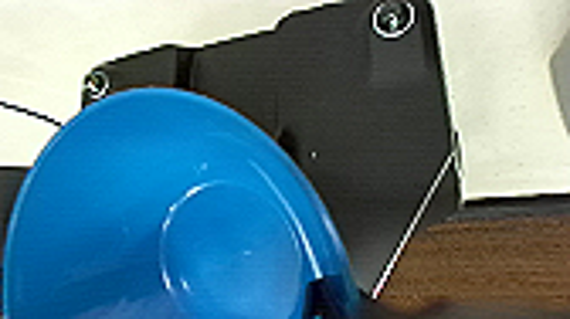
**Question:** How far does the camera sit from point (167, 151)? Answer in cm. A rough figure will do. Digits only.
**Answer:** 17

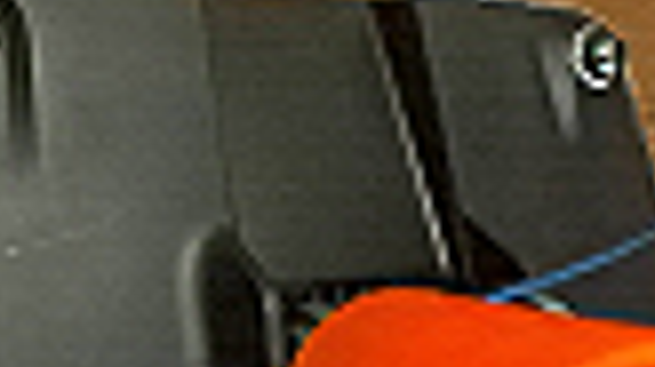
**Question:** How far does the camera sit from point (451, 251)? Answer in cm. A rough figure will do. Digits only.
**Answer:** 58

